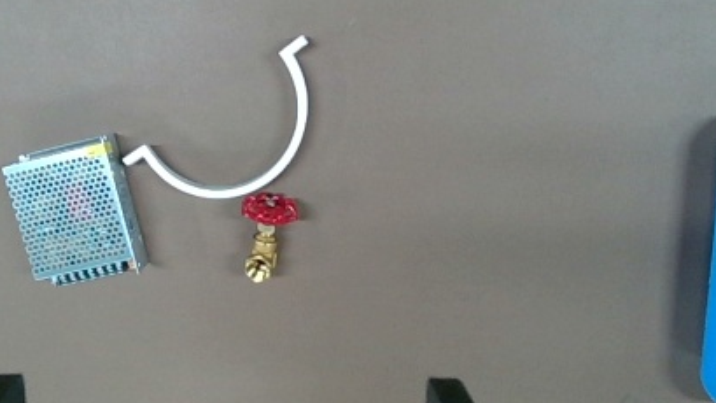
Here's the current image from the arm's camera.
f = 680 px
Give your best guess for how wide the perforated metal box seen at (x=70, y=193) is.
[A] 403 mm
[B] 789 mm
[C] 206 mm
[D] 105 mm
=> [D] 105 mm
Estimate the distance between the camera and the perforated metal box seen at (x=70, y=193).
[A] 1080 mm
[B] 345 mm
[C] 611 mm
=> [C] 611 mm
